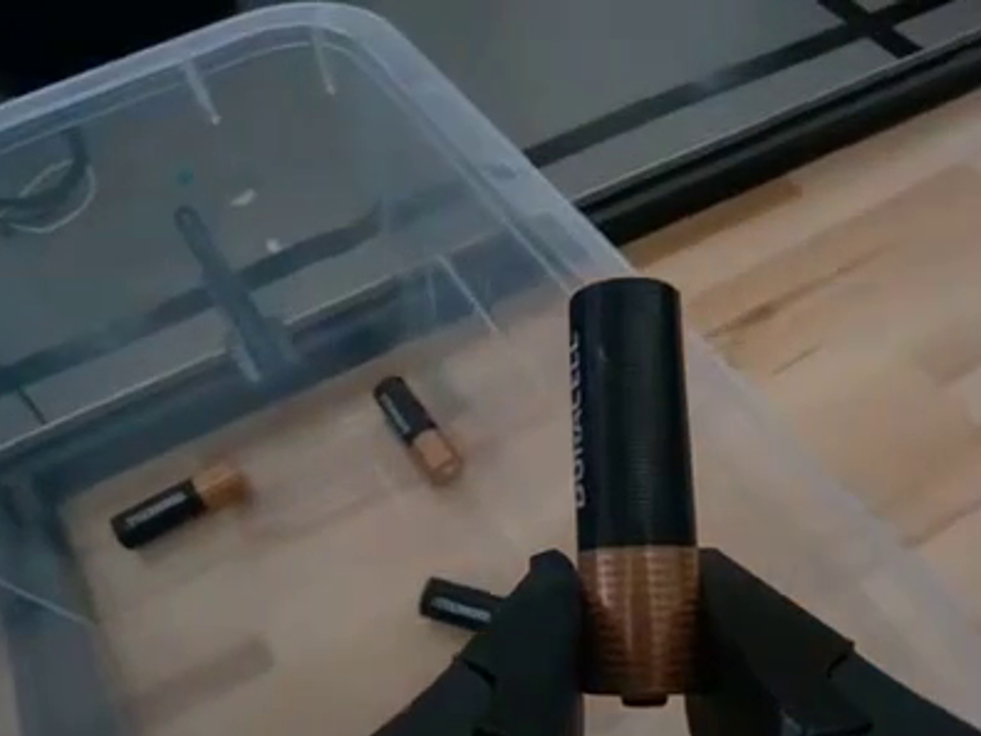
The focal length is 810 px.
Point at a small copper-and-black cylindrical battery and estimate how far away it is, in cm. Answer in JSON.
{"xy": [625, 325], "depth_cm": 9.8}
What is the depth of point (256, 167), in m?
0.237
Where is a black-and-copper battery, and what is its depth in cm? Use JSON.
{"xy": [412, 422], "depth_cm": 30.7}
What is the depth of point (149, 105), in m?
0.210
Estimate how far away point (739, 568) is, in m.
0.097
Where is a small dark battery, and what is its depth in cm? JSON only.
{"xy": [457, 605], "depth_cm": 27.0}
